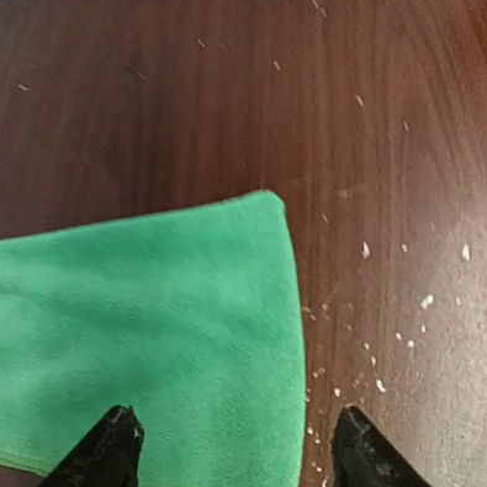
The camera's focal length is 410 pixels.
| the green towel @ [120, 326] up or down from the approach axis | down |
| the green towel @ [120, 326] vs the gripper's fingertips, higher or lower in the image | higher |
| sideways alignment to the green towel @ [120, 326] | left: 6.1 cm |
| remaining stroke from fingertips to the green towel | 10.6 cm |
